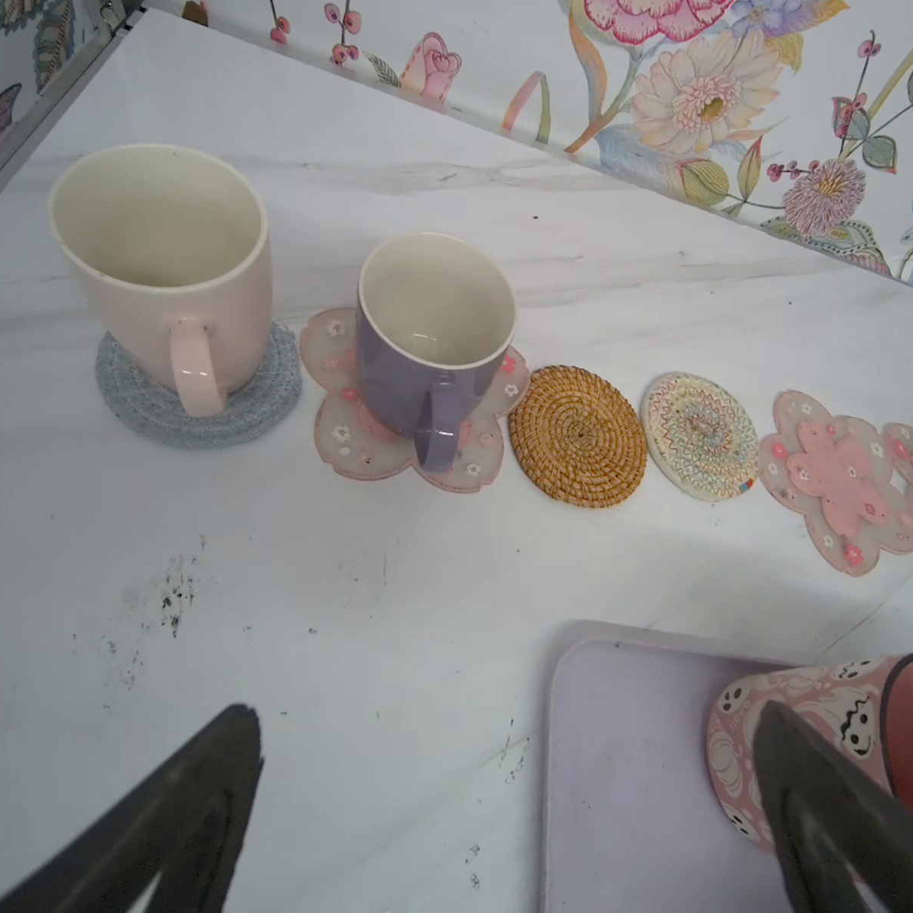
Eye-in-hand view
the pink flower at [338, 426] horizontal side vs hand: left
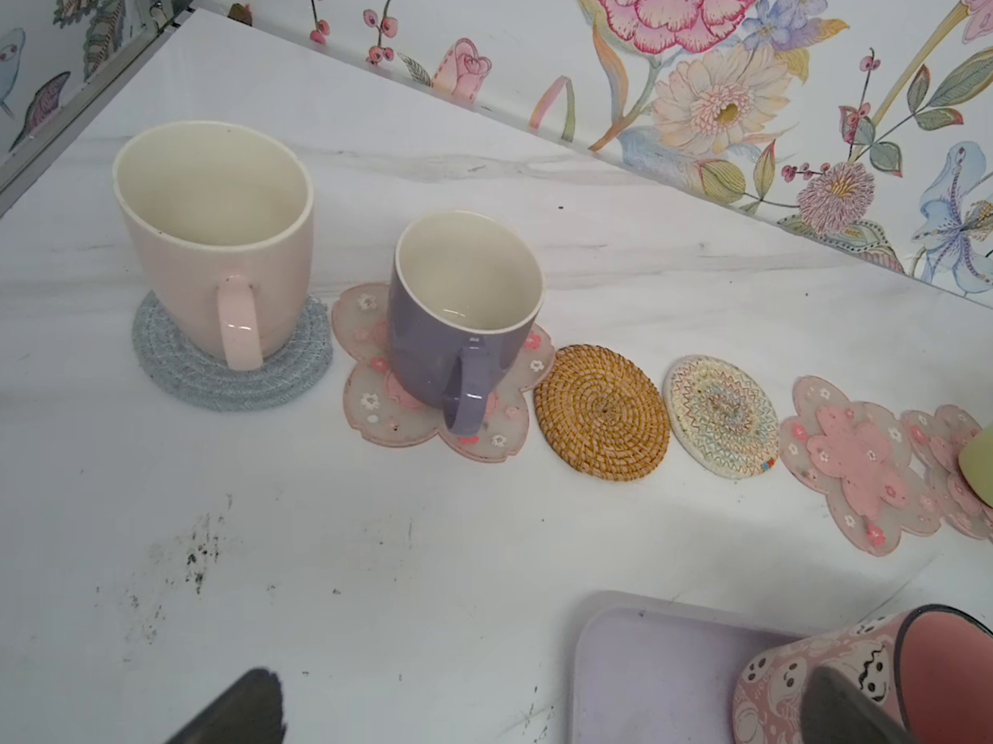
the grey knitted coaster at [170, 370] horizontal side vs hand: left
